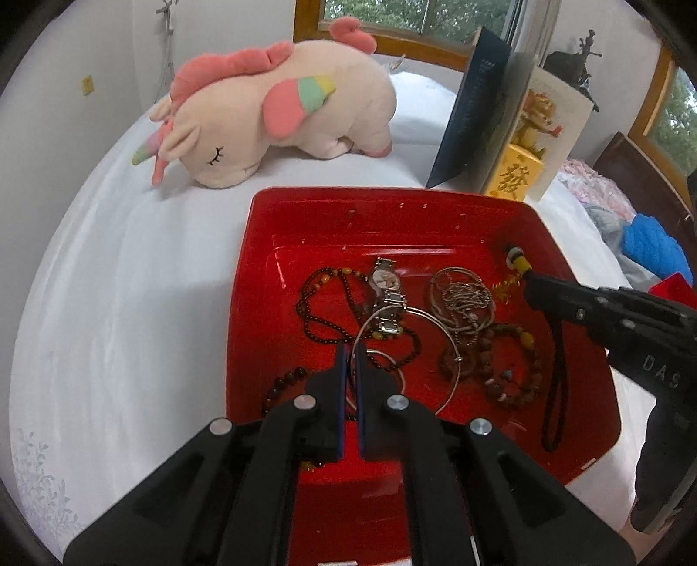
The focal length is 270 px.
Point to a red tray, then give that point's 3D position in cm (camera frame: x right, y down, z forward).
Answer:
(244, 278), at (-5.9, -0.4, 14.4)

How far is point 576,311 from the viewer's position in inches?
3.91

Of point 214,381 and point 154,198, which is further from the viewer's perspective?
point 154,198

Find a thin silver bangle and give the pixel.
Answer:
(457, 355)

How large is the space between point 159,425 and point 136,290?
0.128 metres

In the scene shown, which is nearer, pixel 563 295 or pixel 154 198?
pixel 563 295

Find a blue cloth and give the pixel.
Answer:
(654, 252)

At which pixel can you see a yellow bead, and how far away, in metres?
(519,261), 0.138 metres

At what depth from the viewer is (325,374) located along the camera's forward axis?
98 mm

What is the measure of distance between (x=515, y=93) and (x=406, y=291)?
23.7 cm

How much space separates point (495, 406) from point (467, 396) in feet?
0.089

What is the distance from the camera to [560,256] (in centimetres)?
17.6

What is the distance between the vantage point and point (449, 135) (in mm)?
242

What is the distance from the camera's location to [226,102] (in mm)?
184

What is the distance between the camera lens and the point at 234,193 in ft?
0.886

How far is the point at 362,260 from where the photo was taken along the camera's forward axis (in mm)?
235

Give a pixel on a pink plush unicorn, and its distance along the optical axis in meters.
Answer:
[270,109], 0.197 meters

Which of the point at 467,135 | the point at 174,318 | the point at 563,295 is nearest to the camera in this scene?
the point at 563,295

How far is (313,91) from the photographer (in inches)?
7.94

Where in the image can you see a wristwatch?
(386, 283)

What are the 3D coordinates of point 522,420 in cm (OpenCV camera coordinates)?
(13.9, 10.8, 16.3)

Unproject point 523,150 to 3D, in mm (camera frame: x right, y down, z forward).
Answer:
(222, -173, 256)

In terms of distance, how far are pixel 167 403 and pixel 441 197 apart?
26.6cm
